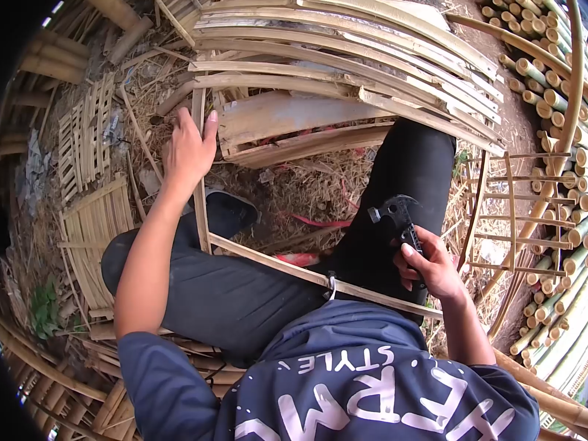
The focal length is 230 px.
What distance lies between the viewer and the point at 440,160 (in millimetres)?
284

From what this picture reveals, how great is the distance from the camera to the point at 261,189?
2.418ft

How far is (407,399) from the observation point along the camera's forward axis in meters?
0.153

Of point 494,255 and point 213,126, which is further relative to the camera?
point 494,255

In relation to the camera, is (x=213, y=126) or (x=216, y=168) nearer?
(x=213, y=126)

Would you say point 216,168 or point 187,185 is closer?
point 187,185

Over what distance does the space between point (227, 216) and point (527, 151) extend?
154.7cm

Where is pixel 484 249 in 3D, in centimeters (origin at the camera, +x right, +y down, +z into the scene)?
(88.6, 13.2, 77.4)

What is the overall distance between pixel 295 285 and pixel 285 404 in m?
0.239

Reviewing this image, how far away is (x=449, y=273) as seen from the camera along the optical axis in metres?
0.261

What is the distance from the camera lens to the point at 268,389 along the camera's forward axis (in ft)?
0.722

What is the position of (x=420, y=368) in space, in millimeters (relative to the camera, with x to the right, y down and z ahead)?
(138, 169, 186)

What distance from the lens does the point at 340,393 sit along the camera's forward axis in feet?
0.643

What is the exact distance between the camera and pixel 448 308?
28.3 cm

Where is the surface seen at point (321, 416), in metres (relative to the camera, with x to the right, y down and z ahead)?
(0.021, 0.202, 0.167)

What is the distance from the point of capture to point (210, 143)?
0.322m

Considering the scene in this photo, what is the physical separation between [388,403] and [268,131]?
437 mm

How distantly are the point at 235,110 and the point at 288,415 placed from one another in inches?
18.41

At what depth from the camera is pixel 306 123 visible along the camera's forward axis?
0.383 m

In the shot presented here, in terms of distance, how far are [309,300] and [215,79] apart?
0.401m

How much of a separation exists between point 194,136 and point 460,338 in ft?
1.779
